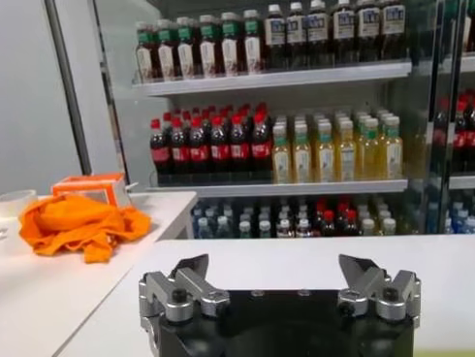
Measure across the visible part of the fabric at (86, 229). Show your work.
Actual size ≈ 23.7 cm
Opposite edges: (18, 218), (140, 238)
Apparent size = sqrt((140 - 18)^2 + (238 - 218)^2) = 124 px
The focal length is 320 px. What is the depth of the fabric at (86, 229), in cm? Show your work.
Depth = focal length * actual size / apparent size = 320 * 23.7 / 124 = 61.2 cm
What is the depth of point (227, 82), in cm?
100.0
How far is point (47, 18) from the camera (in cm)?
156.5
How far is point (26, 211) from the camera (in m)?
0.62
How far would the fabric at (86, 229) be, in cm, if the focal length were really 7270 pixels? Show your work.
Depth = focal length * actual size / apparent size = 7270 * 23.7 / 124 = 1389.5 cm
